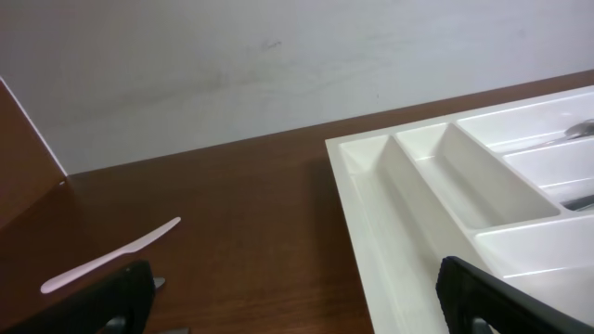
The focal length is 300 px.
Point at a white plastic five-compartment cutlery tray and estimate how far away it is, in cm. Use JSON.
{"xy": [450, 190], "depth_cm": 36.3}
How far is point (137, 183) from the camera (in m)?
0.56
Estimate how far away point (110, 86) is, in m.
0.58
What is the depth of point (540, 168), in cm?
33.3
